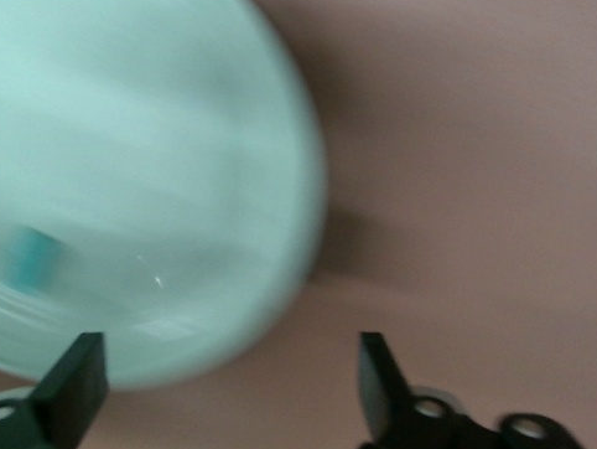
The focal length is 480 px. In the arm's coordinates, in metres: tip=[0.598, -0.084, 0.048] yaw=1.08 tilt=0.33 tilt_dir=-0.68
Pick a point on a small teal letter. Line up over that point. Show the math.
Small teal letter: pixel (32, 257)
Where the gripper would land: (243, 277)
Error right in the picture: about -0.094 m
Error up in the picture: about 0.003 m
Picture right, in the arm's axes = (cos(yaw), sin(yaw)) = (cos(1.08), sin(1.08)) = (0.471, 0.882)
Picture up, in the arm's axes = (-sin(yaw), cos(yaw)) = (-0.882, 0.471)
Move = error right * picture right + error up * picture up = -0.094 * (0.471, 0.882) + 0.003 * (-0.882, 0.471) = (-0.047, -0.081) m
Target = tip + move = (0.598, -0.084) + (-0.047, -0.081) = (0.551, -0.165) m
Length of the move = sqrt((-0.047)^2 + (-0.081)^2) = 0.094 m
Already lined up (within 0.02 m)? 0.094 >= 0.02, so no
